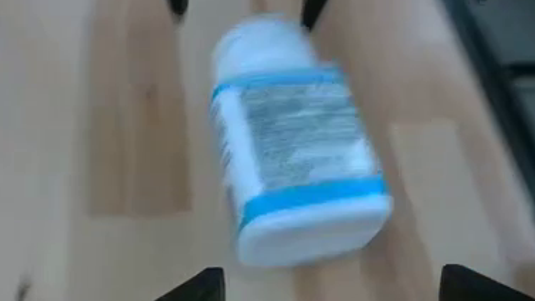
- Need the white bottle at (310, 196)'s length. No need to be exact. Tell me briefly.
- My estimate is 0.09 meters.
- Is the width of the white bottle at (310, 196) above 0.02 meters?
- yep
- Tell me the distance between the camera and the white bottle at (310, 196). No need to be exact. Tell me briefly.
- Somewhere near 0.14 meters.
